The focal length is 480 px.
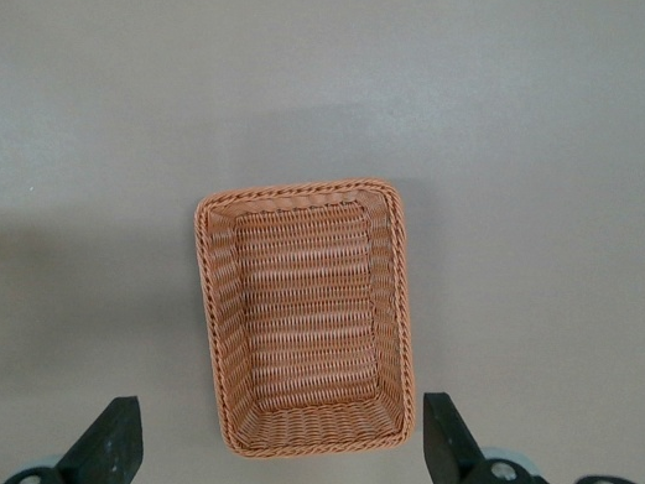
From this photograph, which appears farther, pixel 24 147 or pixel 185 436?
pixel 185 436

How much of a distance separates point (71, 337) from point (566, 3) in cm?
76.2

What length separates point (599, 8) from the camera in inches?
22.36

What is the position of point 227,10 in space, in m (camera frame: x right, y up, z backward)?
(-0.116, 0.282, -0.572)

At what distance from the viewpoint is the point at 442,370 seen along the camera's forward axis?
650 mm

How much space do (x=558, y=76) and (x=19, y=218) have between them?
71.1 centimetres

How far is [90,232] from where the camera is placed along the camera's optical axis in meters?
0.62

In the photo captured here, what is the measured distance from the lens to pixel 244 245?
0.62m

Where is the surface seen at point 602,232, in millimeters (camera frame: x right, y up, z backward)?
(359, 13, -616)

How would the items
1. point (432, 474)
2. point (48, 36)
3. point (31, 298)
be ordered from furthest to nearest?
point (31, 298) > point (48, 36) > point (432, 474)

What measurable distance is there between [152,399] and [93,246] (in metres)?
0.22

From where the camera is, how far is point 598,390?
25.71 inches

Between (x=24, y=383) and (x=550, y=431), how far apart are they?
727mm

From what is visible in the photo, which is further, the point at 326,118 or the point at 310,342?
the point at 310,342

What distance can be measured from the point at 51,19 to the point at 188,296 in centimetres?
38.7

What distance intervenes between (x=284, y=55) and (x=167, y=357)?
1.388 feet

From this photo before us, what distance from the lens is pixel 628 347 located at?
642 millimetres

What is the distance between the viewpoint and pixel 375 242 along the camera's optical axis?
60.6cm

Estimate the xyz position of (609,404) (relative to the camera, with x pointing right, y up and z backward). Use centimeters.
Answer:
(38.9, -22.0, -65.7)

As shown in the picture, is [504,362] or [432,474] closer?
[432,474]

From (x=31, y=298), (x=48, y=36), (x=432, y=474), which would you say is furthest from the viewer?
(x=31, y=298)

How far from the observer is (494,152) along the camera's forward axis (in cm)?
60.0

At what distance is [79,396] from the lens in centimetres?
65.7
